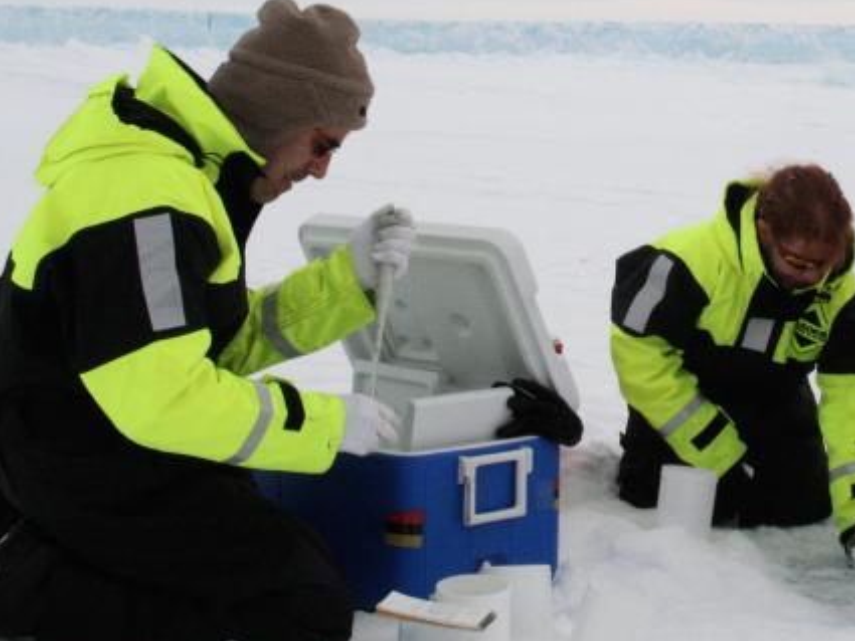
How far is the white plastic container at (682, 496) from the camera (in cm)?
377.9
